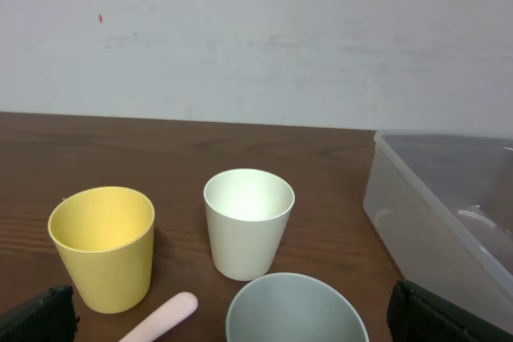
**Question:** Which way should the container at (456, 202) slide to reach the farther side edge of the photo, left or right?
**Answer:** Left

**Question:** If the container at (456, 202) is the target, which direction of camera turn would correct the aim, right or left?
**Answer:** Right

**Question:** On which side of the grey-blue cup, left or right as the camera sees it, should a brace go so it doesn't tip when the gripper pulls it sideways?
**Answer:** Left

